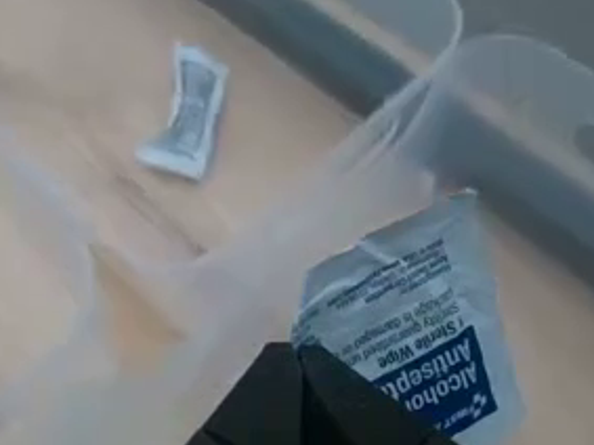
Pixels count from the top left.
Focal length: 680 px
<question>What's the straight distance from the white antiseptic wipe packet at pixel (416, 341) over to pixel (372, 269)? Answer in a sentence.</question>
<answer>Pixel (372, 269) lies at a distance from the white antiseptic wipe packet at pixel (416, 341) of about 1.4 centimetres.</answer>
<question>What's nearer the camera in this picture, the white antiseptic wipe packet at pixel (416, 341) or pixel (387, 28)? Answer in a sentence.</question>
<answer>In the comparison between the white antiseptic wipe packet at pixel (416, 341) and pixel (387, 28), the closer to the camera is the white antiseptic wipe packet at pixel (416, 341).</answer>
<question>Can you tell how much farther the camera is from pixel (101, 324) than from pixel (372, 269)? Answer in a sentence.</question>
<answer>The additional distance from the camera to pixel (101, 324), beyond pixel (372, 269), is 14.9 centimetres.</answer>
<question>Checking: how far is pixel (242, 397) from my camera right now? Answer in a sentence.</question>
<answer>The camera is separated from pixel (242, 397) by 8.3 centimetres.</answer>
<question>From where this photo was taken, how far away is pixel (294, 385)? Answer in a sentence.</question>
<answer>The camera's distance to pixel (294, 385) comes out to 8.8 centimetres.</answer>
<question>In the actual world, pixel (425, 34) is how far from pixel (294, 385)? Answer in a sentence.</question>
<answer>Measured point to point, pixel (425, 34) and pixel (294, 385) are 18.5 centimetres apart.</answer>
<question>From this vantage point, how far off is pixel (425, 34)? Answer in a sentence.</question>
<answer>In camera coordinates, pixel (425, 34) has a depth of 24.6 centimetres.</answer>
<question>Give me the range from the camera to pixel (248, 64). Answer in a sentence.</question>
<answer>The estimated depth of pixel (248, 64) from the camera is 31.5 centimetres.</answer>
